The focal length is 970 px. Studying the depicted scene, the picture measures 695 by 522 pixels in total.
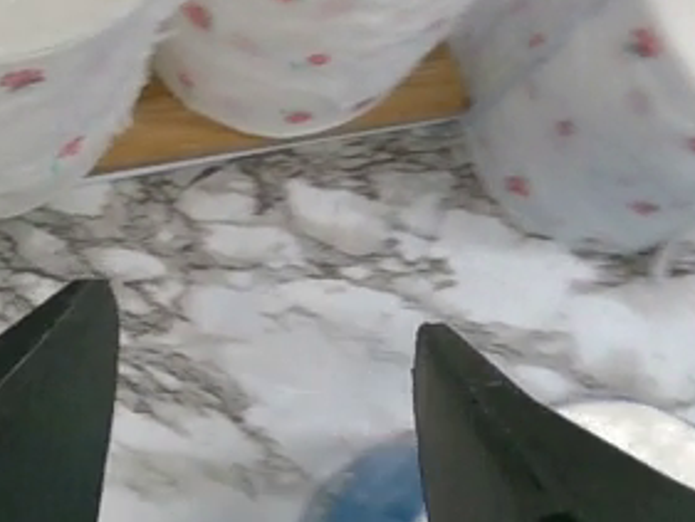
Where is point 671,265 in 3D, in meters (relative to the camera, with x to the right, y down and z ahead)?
(0.127, 0.002, 0.388)

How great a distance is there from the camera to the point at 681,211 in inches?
12.90

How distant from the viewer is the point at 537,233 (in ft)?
1.221

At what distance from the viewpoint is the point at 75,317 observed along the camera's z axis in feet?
0.425

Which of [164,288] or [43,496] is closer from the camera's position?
[43,496]

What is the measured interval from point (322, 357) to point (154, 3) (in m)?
0.154

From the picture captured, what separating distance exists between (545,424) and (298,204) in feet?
0.809

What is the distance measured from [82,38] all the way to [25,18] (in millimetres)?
12

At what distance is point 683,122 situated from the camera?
0.281 meters

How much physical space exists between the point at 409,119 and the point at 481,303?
7.2 cm

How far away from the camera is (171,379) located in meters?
0.313

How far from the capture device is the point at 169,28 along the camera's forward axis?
0.945ft

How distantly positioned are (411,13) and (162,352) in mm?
135

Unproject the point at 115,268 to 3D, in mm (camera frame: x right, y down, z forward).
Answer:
(-76, 2, 315)

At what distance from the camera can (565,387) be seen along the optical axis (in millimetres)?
360

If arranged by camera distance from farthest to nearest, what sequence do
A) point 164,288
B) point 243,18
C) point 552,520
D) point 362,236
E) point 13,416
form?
1. point 362,236
2. point 164,288
3. point 243,18
4. point 13,416
5. point 552,520

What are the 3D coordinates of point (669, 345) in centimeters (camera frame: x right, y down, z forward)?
(12.3, 3.2, 38.0)

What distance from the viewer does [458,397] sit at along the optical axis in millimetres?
110

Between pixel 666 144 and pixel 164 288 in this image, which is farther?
pixel 164 288

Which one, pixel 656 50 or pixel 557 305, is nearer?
pixel 656 50

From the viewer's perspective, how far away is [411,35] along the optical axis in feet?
0.904

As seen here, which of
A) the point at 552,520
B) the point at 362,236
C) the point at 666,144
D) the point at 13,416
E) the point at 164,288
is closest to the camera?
the point at 552,520

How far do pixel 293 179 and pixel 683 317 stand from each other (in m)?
0.164
